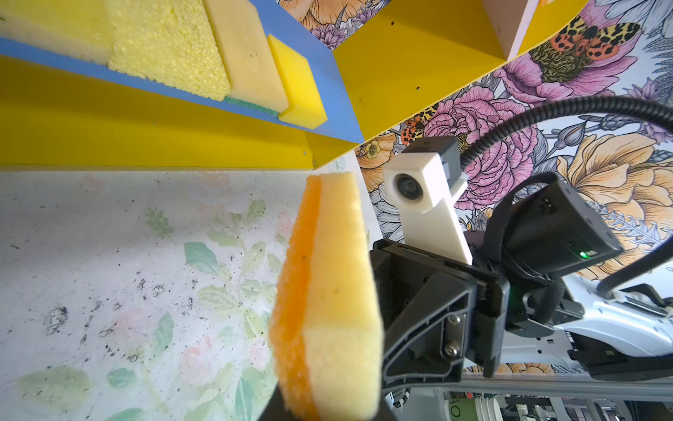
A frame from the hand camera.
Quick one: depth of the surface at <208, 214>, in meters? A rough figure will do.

around 0.32 m

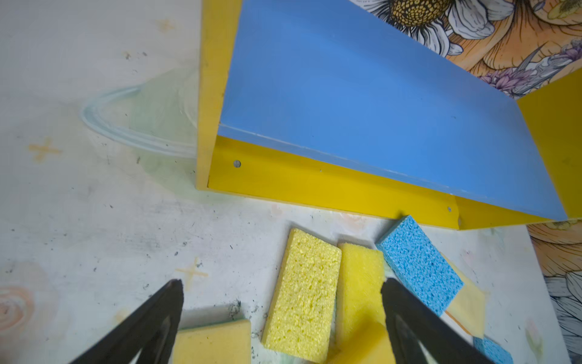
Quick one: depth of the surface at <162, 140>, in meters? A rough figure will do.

around 0.25 m

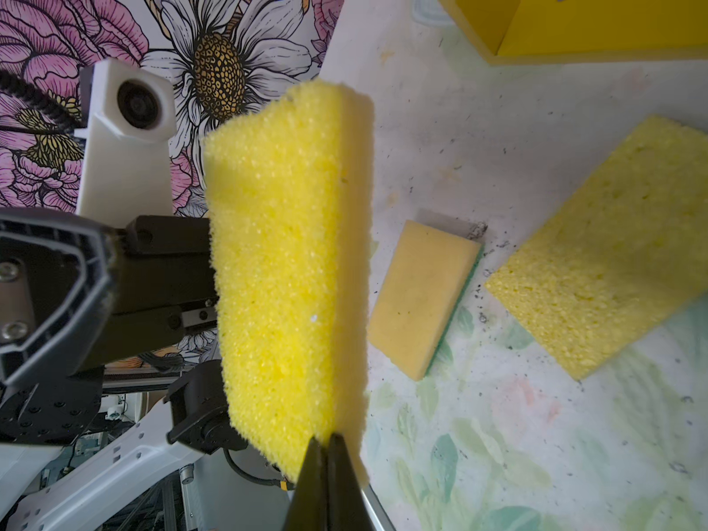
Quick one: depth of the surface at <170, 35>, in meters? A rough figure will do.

around 0.40 m

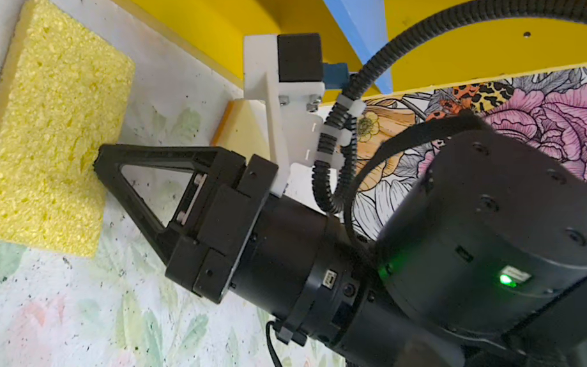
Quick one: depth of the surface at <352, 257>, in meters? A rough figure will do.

around 0.23 m

